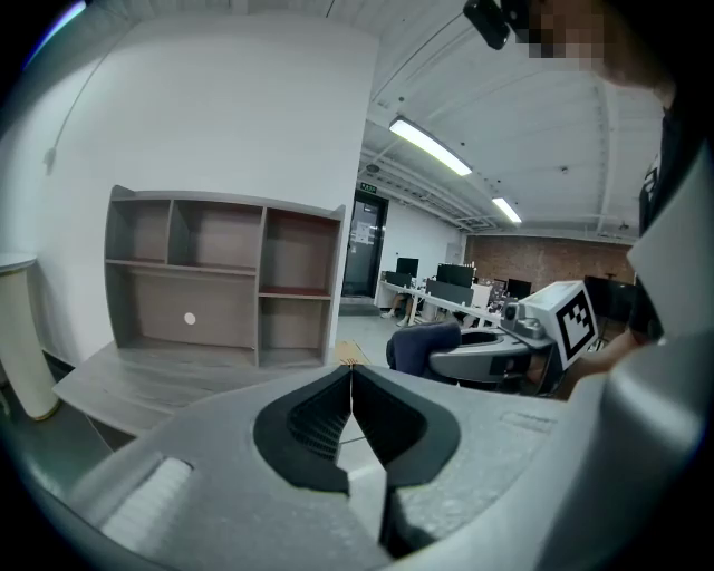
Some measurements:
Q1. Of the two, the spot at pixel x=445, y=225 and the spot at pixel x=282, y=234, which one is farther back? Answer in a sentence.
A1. When the spot at pixel x=445, y=225 and the spot at pixel x=282, y=234 are compared by camera distance, the farther is the spot at pixel x=445, y=225.

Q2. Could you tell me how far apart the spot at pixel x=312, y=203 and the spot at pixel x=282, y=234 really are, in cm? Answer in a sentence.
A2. Going straight from the spot at pixel x=312, y=203 to the spot at pixel x=282, y=234 covers 17.7 centimetres.

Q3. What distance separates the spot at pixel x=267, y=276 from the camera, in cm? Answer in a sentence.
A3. From where the picture was taken, the spot at pixel x=267, y=276 is about 61.6 centimetres away.

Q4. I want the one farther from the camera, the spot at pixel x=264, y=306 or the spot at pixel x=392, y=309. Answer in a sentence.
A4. Comparing the spot at pixel x=392, y=309 and the spot at pixel x=264, y=306, the more distant object is the spot at pixel x=392, y=309.

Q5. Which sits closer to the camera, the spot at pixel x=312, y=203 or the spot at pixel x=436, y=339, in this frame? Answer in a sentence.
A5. In the depth comparison of the spot at pixel x=312, y=203 and the spot at pixel x=436, y=339, the closer one is the spot at pixel x=436, y=339.

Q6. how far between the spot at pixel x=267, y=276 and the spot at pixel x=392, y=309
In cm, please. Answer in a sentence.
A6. The 3D distance between the spot at pixel x=267, y=276 and the spot at pixel x=392, y=309 comes to 342.8 centimetres.

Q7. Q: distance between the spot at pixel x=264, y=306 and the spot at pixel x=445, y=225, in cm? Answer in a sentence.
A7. In the real scene, the spot at pixel x=264, y=306 and the spot at pixel x=445, y=225 are separated by 510.1 centimetres, point to point.

